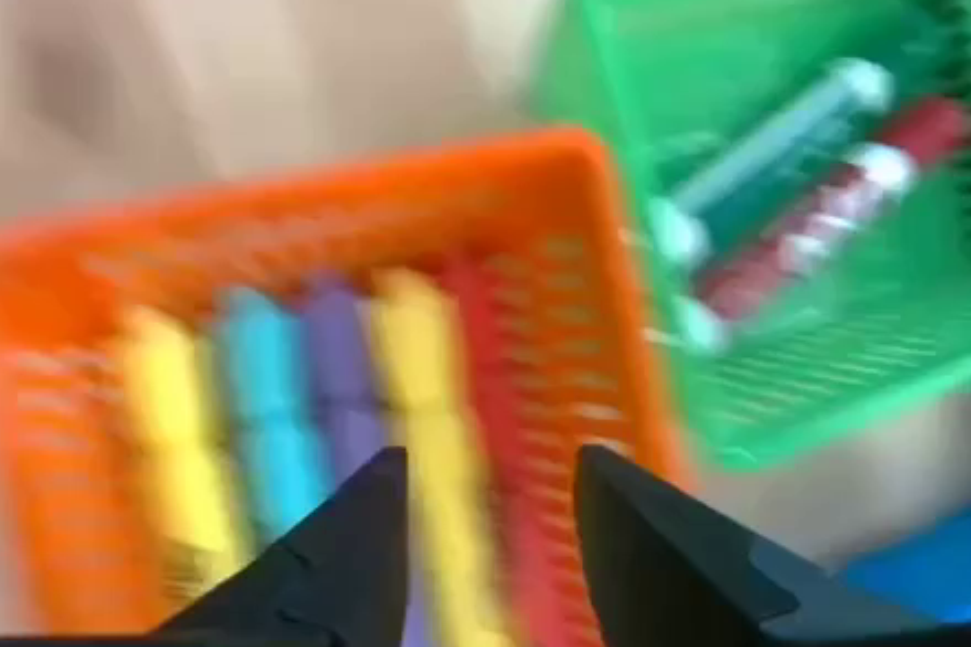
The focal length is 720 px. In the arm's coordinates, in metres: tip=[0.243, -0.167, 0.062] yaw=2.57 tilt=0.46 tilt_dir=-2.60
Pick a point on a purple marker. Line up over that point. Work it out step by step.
Purple marker: at (340, 358)
Going straight down, the gripper lands at: (438, 457)
Gap right in the image ≈ -0.021 m
Gap up in the image ≈ 0.022 m
Image right, in the arm's axes = (cos(yaw), sin(yaw)) = (cos(2.57), sin(2.57)) = (-0.841, 0.541)
Image up, in the arm's axes = (-sin(yaw), cos(yaw)) = (-0.541, -0.841)
Move = gap right × image right + gap up × image up = -0.021 × (-0.841, 0.541) + 0.022 × (-0.541, -0.841) = (0.006, -0.030) m
Goal = tip + move = (0.243, -0.167) + (0.006, -0.030) = (0.249, -0.197) m
Distance to move = √(0.006² + (-0.030)²) = 0.031 m
Lined up to begin with (within 0.02 m)? 0.031 ≥ 0.02, so no
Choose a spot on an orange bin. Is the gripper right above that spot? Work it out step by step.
Orange bin: at (513, 197)
Going straight down, the gripper lands at: (438, 457)
Gap right in the image ≈ 0.009 m
Gap up in the image ≈ 0.052 m
Image right, in the arm's axes = (cos(yaw), sin(yaw)) = (cos(2.57), sin(2.57)) = (-0.841, 0.541)
Image up, in the arm's axes = (-sin(yaw), cos(yaw)) = (-0.541, -0.841)
Move = gap right × image right + gap up × image up = 0.009 × (-0.841, 0.541) + 0.052 × (-0.541, -0.841) = (-0.036, -0.039) m
Goal = tip + move = (0.243, -0.167) + (-0.036, -0.039) = (0.207, -0.206) m
Distance to move = √((-0.036)² + (-0.039)²) = 0.053 m
Lined up (within 0.02 m)? 0.053 ≥ 0.02, so no
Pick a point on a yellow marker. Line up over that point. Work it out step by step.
Yellow marker: at (184, 467)
Going straight down, the gripper lands at: (438, 457)
Gap right in the image ≈ -0.054 m
Gap up in the image ≈ -0.001 m
Image right, in the arm's axes = (cos(yaw), sin(yaw)) = (cos(2.57), sin(2.57)) = (-0.841, 0.541)
Image up, in the arm's axes = (-sin(yaw), cos(yaw)) = (-0.541, -0.841)
Move = gap right × image right + gap up × image up = -0.054 × (-0.841, 0.541) + (-0.001) × (-0.541, -0.841) = (0.046, -0.028) m
Goal = tip + move = (0.243, -0.167) + (0.046, -0.028) = (0.289, -0.195) m
Distance to move = √(0.046² + (-0.028)²) = 0.054 m
Lined up to begin with (within 0.02 m)? 0.054 ≥ 0.02, so no
